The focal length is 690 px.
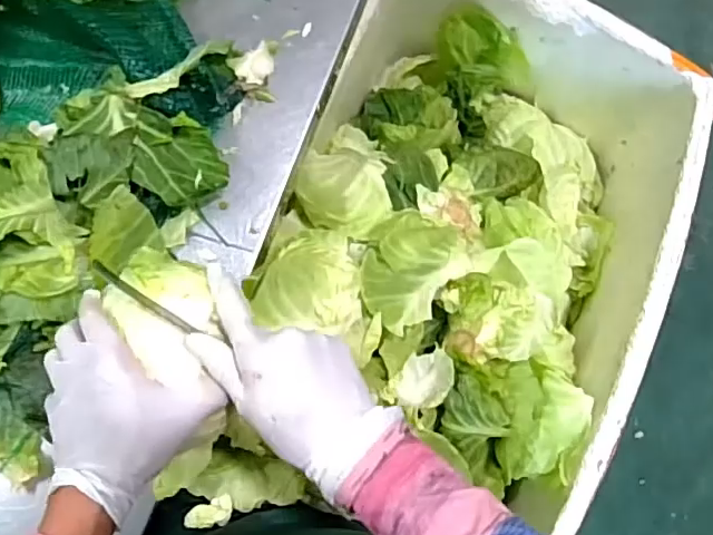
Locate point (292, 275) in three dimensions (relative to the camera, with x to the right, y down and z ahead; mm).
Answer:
(-57, 8, 609)

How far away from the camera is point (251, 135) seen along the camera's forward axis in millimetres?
583

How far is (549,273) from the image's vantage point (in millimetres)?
755

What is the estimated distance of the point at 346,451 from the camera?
0.383m

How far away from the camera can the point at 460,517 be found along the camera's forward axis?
0.361 m

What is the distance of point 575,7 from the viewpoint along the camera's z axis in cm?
77.1

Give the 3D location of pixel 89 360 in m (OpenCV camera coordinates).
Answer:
(-0.161, 0.055, 0.389)

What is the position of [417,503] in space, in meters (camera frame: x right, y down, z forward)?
(0.038, 0.129, 0.367)

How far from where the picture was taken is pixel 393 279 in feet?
2.079

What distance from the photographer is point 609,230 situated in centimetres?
91.2

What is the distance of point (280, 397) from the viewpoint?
1.285 ft

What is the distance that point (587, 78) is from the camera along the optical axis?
87.6cm
